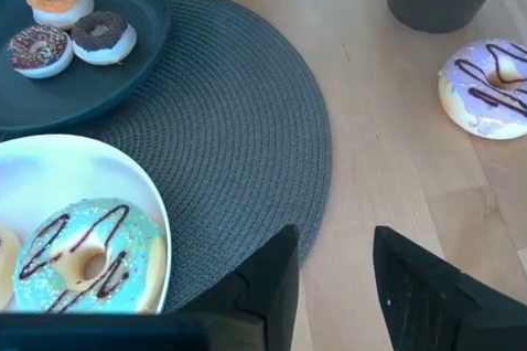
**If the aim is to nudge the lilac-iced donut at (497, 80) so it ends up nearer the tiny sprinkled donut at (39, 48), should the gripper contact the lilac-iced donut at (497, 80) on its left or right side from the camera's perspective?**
right

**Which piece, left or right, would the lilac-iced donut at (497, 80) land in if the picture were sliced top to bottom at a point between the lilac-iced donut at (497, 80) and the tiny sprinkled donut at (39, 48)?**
right

